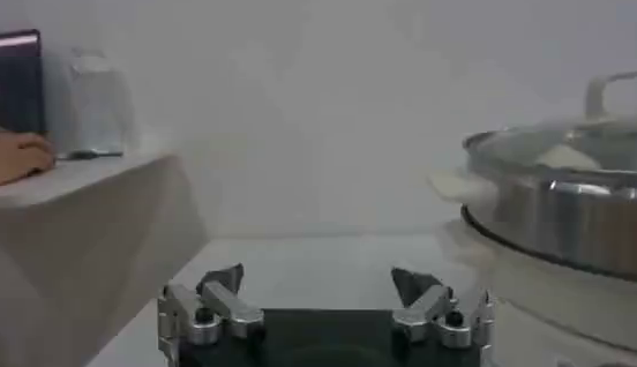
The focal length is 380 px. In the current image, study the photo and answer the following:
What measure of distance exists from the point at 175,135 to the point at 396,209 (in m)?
0.483

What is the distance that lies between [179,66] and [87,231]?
1.509ft

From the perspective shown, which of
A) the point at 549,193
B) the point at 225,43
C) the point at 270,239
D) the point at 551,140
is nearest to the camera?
the point at 549,193

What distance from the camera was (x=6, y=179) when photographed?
52.9 centimetres

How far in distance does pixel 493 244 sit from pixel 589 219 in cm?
8.8

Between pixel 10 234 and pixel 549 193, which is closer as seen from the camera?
pixel 549 193

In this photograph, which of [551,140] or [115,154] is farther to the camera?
[115,154]

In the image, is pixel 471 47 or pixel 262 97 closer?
pixel 471 47

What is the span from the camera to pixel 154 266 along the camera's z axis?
87.6 centimetres

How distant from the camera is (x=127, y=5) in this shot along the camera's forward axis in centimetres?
74.2

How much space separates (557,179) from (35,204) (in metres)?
0.567

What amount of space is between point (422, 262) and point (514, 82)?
13.71 inches

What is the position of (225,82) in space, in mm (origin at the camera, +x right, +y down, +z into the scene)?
(-186, -202, 751)

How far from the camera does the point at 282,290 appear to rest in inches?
23.39

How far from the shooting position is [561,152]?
1.483 ft

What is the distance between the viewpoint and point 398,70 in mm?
695

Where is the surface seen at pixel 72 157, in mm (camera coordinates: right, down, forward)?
(-481, -51, 714)

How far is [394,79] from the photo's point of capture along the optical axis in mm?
700

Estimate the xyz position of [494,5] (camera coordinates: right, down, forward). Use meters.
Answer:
(0.293, -0.297, 0.643)

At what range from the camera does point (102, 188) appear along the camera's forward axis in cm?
84.4

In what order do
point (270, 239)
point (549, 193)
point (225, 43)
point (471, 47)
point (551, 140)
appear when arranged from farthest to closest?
1. point (270, 239)
2. point (225, 43)
3. point (471, 47)
4. point (551, 140)
5. point (549, 193)

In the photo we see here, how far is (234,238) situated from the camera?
0.822 m

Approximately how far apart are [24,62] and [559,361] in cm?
100.4
